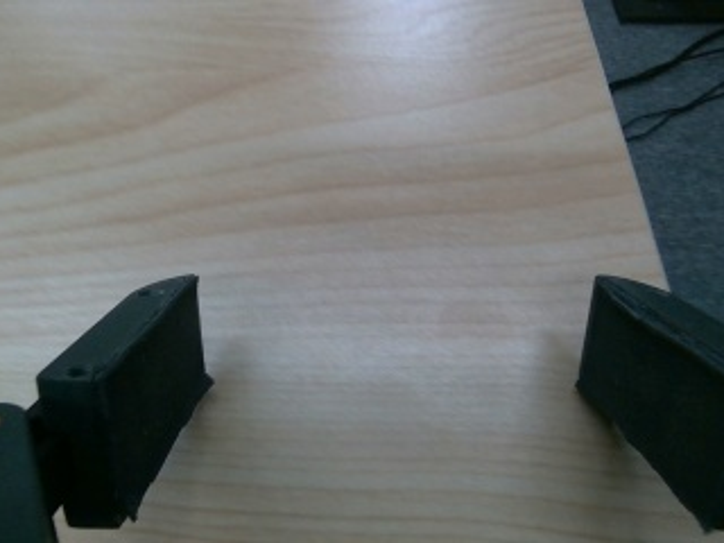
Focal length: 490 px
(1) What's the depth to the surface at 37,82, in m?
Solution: 0.146 metres
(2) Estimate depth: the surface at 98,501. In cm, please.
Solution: 6.3 centimetres
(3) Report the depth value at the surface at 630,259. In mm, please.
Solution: 118 millimetres
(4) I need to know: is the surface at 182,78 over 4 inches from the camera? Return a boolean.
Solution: true
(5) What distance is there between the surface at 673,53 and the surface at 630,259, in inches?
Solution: 49.7 inches
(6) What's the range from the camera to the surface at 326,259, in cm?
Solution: 11.9 centimetres
